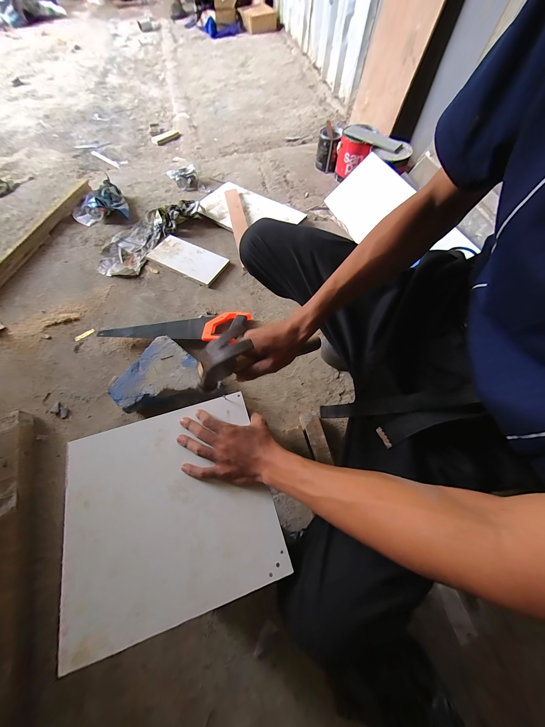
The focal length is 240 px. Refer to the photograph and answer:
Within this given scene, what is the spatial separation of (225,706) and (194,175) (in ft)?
5.14

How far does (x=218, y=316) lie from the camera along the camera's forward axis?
0.74 meters

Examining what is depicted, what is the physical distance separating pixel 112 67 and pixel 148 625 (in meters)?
2.94

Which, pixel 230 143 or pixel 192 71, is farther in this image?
pixel 192 71

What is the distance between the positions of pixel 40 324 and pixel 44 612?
2.388ft

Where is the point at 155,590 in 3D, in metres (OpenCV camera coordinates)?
(-0.154, 0.298, 0.311)

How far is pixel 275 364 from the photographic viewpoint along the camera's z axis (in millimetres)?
334

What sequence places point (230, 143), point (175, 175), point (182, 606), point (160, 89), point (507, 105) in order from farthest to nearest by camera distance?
point (160, 89), point (230, 143), point (175, 175), point (182, 606), point (507, 105)

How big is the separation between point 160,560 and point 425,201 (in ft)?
1.94

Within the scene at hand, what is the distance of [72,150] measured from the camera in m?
1.24

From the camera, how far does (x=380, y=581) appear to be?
0.28 m

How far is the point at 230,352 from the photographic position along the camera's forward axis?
28.6 centimetres

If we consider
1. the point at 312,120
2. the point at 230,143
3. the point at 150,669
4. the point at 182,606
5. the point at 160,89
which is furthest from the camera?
the point at 160,89

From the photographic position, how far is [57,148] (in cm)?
123.8

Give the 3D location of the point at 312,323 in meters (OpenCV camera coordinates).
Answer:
(0.058, -0.057, 0.338)

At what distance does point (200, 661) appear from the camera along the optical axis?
1.438ft

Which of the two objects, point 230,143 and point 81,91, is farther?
point 81,91

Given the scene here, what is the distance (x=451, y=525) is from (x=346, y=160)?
1.27 metres

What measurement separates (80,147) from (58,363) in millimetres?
1323

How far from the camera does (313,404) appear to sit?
25.06 inches

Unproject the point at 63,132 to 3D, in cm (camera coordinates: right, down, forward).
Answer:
(-117.3, -129.4, 132.8)

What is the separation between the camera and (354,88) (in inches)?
52.94

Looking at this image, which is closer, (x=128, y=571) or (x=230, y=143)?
(x=128, y=571)
